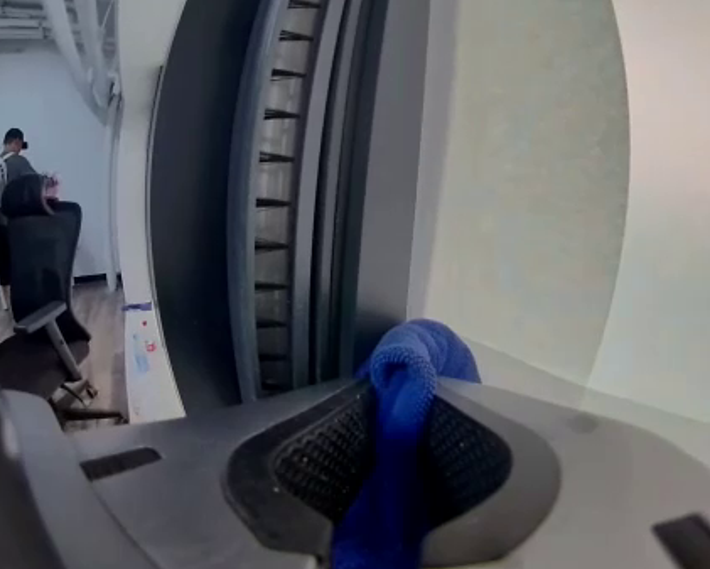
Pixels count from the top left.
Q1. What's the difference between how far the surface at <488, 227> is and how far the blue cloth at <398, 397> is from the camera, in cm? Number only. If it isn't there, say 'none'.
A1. 2.7

